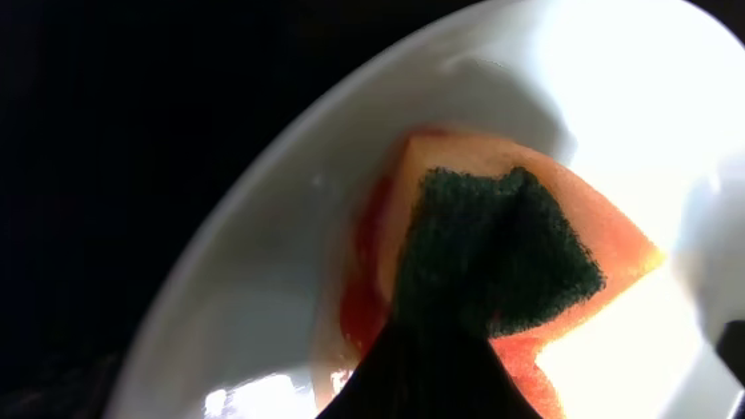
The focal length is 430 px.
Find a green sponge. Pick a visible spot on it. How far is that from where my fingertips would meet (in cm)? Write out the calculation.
Where the fingertips would meet: pixel (423, 333), depth ≈ 9.5 cm
Green sponge: pixel (497, 267), depth ≈ 9.1 cm
Ahead = object depth − fingertip depth = 9.1 − 9.5 = -0.4 cm
Right of the fingertips ≈ 1.6 cm
Down from the fingertips ≈ -1.6 cm
Distance = √(ahead² + right² + down²) = √((-0.4)² + 1.6² + (-1.6)²) = 2.3 cm
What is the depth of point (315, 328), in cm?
9.9
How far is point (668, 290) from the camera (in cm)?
14.9
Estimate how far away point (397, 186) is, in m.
0.09
